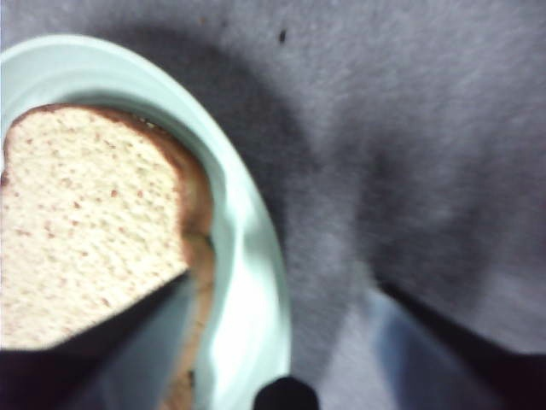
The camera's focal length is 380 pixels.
Question: Can you tell if the spot at pixel column 357, row 136 is more than 200mm away from the camera? Return JSON.
Answer: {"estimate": false}

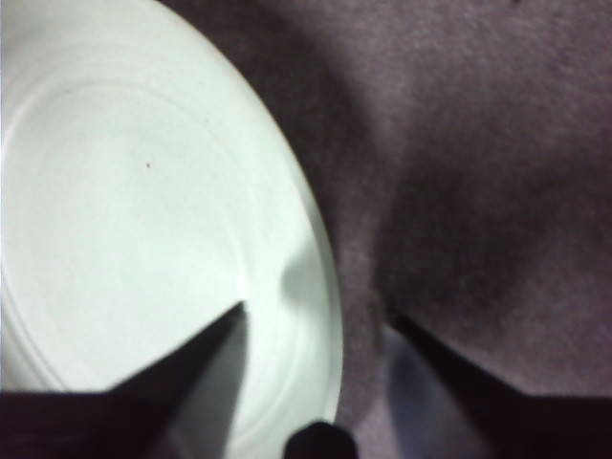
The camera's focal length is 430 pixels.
Question: Can you tell if the spot at pixel column 267, row 167 is more than 81mm away from the camera? Return JSON.
Answer: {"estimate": true}

